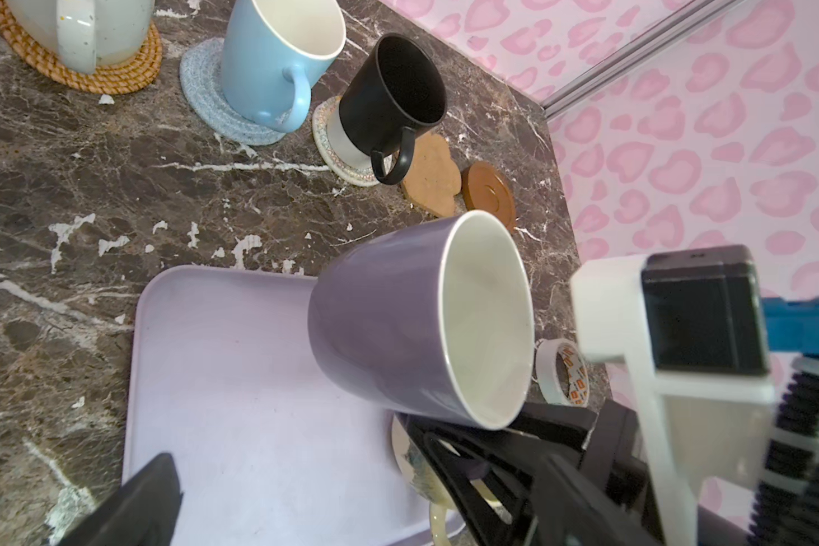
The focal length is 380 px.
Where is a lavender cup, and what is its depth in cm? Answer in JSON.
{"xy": [388, 326], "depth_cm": 15.4}
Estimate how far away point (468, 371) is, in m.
0.201
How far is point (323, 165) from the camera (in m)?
0.401
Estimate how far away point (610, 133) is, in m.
0.740
